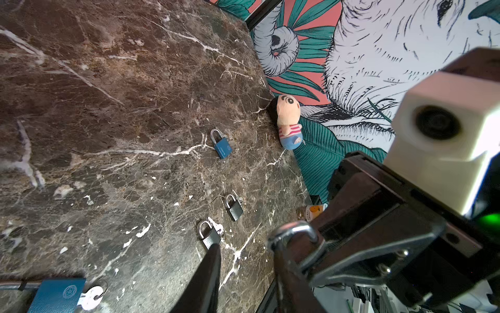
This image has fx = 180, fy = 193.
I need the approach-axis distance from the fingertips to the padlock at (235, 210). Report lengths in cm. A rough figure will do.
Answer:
22 centimetres
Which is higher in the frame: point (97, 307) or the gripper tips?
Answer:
the gripper tips
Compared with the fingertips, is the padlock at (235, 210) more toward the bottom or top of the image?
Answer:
top
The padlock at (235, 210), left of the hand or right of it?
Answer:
left
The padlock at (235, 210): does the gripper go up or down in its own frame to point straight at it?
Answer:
down
